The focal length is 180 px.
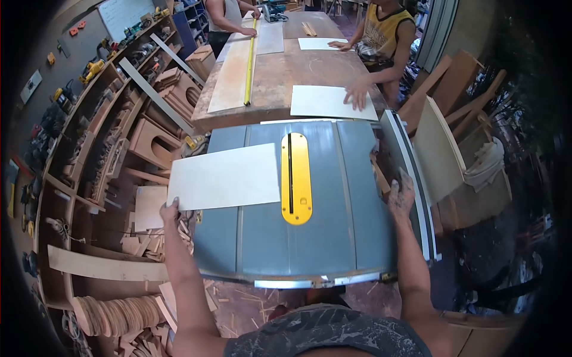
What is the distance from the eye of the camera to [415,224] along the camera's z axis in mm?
436

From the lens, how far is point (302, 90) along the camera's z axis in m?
0.82

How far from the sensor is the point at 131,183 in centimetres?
132.3

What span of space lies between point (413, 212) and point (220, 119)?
2.857 ft

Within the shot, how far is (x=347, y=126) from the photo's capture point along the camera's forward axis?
2.292 ft

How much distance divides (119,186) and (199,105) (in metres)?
1.22

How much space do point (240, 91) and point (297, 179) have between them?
22.30 inches

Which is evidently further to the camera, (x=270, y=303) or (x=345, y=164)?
(x=270, y=303)

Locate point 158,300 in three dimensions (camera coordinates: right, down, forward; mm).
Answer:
(-966, 951, 877)

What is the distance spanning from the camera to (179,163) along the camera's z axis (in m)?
0.67

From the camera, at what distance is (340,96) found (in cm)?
78.8

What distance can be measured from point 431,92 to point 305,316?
203.4 cm

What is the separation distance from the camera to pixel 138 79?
3.655 feet

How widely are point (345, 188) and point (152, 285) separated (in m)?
1.71

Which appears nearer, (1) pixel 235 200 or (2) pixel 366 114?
(1) pixel 235 200

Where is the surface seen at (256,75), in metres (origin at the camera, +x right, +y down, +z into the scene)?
(-0.168, -0.562, 0.922)

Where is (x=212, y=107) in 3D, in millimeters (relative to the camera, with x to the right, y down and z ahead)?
(-361, -332, 811)

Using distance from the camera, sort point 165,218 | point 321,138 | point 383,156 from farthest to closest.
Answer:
1. point 383,156
2. point 321,138
3. point 165,218

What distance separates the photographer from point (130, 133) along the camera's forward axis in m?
1.23

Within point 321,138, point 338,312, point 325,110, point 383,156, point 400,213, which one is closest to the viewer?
point 338,312

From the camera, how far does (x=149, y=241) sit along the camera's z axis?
127.2 cm

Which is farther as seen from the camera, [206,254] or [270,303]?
[270,303]

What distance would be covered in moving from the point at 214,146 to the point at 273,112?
0.30 m
